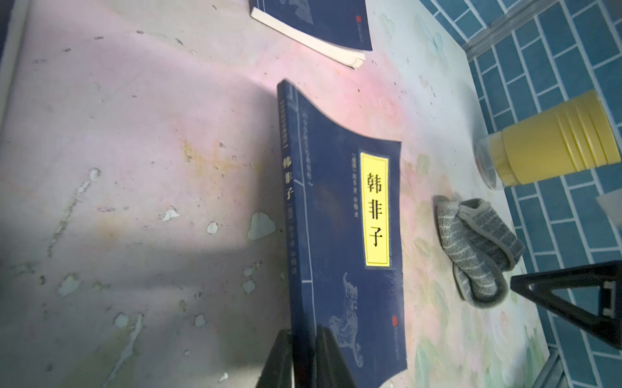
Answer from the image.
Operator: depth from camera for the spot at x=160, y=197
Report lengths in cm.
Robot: about 11.8 centimeters
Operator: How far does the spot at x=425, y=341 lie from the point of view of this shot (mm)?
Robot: about 221 millimeters
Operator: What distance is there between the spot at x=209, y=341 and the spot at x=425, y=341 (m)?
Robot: about 0.212 meters
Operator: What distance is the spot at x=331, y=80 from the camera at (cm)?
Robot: about 22.5 centimeters
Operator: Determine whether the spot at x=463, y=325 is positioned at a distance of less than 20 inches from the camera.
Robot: yes
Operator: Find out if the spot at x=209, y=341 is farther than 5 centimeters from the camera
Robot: yes
